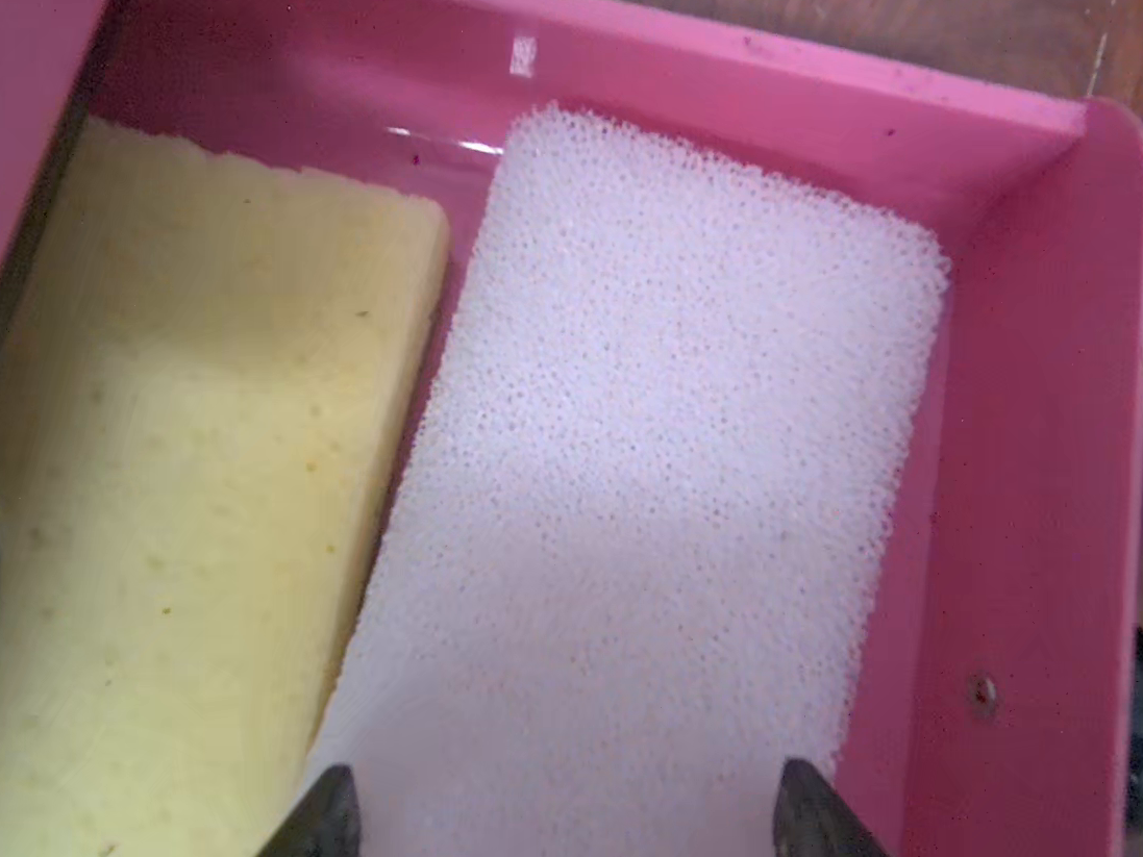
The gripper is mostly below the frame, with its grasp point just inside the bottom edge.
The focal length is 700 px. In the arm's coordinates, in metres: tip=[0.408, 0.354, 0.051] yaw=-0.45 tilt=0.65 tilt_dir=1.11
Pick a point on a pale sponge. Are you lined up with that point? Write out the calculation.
Pale sponge: pixel (609, 643)
Where the gripper would land if lowered vertically: (573, 778)
Offset right in the picture ~ 0.005 m
Offset up in the picture ~ 0.019 m
Picture right, in the arm's axes = (cos(yaw), sin(yaw)) = (cos(-0.45), sin(-0.45)) = (0.900, -0.435)
Picture up, in the arm's axes = (-sin(yaw), cos(yaw)) = (0.435, 0.900)
Move = offset right * picture right + offset up * picture up = 0.005 * (0.900, -0.435) + 0.019 * (0.435, 0.900) = (0.013, 0.015) m
Target = tip + move = (0.408, 0.354) + (0.013, 0.015) = (0.421, 0.369) m
Length of the move = sqrt(0.013**2 + 0.015**2) = 0.01985 m
Lined up (within 0.02 m)? 0.01985 < 0.02, so yes
